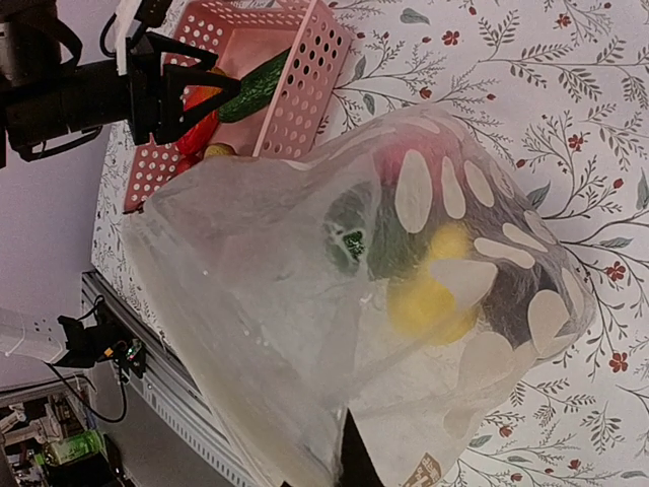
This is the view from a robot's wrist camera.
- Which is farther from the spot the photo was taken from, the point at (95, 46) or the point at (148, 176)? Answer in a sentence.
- Of the point at (95, 46) and the point at (148, 176), the more remote from the camera is the point at (95, 46).
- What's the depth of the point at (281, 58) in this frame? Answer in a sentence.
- Looking through the camera, the point at (281, 58) is about 31.1 centimeters away.
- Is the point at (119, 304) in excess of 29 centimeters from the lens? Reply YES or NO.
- YES
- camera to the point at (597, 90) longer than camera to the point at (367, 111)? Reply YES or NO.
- NO
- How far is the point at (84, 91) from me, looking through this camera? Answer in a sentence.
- By my estimate, the point at (84, 91) is 20.5 centimeters from the camera.
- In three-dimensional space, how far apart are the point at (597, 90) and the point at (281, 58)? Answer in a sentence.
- A string stretched from the point at (597, 90) to the point at (281, 58) would measure 29.3 centimeters.
